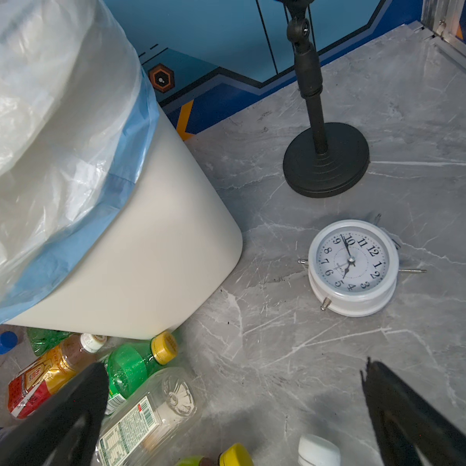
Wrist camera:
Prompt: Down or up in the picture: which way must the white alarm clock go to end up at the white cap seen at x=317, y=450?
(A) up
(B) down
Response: B

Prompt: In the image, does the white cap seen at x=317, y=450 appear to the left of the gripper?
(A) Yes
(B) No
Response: B

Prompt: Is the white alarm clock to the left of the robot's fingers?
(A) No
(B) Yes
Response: A

